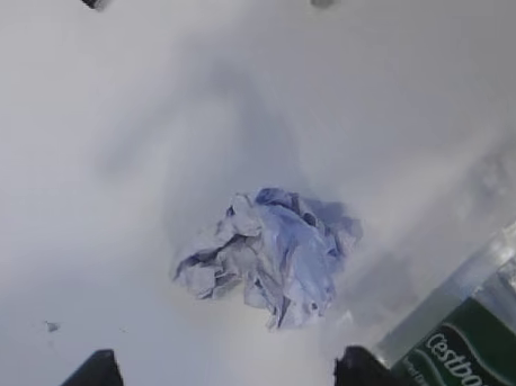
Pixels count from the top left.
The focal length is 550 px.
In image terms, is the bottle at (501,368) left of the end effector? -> Nope.
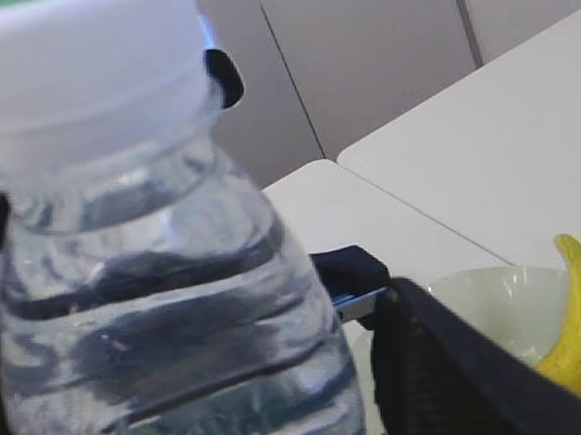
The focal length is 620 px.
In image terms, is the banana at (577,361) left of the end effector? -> Nope.
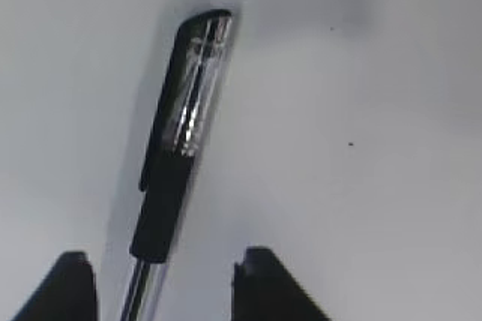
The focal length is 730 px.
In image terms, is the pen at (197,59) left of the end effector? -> Nope.
